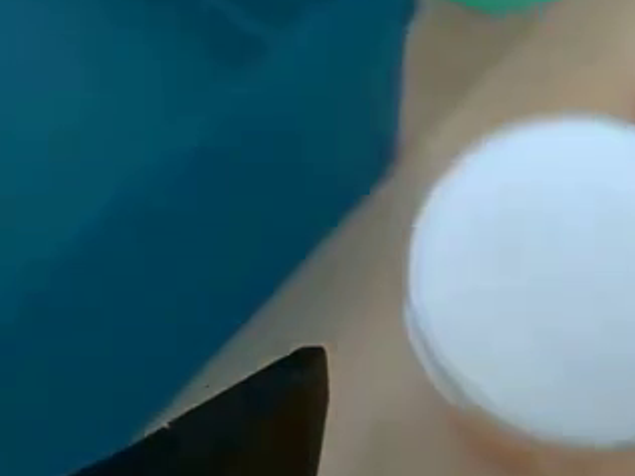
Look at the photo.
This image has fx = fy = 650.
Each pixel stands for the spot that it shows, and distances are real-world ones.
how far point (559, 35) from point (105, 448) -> Approx. 157 mm.
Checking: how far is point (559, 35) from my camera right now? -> Approx. 182 mm.
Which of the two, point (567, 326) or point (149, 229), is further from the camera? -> Point (149, 229).
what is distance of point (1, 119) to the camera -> Approx. 204 mm.
